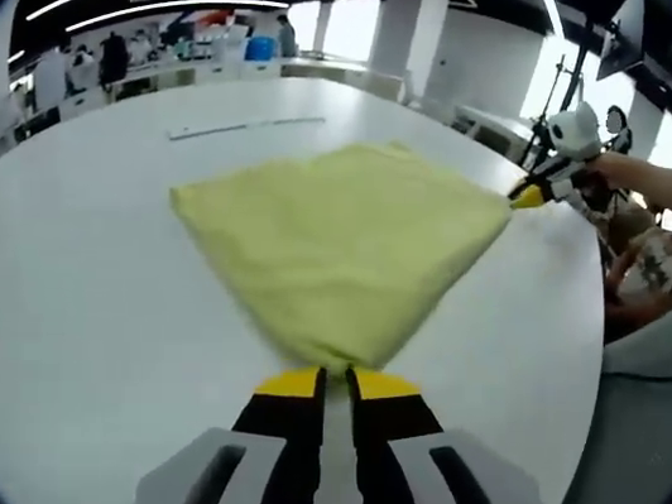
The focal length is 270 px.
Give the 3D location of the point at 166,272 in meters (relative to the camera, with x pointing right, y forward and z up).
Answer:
(-0.116, 0.157, -0.013)

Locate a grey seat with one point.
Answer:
(665, 388)

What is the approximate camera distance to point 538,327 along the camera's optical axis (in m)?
0.18

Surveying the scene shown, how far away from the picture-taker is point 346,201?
24.7cm

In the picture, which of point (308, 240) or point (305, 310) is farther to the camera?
point (308, 240)

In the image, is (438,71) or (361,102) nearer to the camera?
(361,102)

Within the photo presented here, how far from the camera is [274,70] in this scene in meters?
1.96

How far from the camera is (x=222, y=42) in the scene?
62.17 inches

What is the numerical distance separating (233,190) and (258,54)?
2.45 m

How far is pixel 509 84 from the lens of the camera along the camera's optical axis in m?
2.93

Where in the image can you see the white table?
[70, 301]

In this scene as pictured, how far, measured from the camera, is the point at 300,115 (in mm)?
463

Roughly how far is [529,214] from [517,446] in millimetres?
371

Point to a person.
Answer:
(653, 262)

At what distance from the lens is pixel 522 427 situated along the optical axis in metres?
0.11

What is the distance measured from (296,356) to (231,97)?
2.080 ft

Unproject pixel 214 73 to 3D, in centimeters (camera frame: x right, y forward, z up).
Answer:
(-98.6, 166.5, 145.5)

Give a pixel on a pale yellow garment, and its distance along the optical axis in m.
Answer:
(342,244), 0.199 m

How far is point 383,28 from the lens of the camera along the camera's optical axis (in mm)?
3118

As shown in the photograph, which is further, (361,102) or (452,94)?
(452,94)

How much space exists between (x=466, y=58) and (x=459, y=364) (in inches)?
194.56
